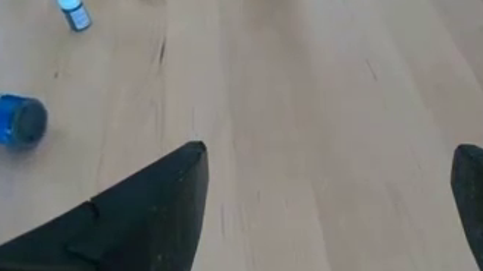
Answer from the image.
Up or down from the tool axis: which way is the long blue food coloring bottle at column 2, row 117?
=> Down.
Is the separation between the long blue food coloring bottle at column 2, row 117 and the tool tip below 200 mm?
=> No.
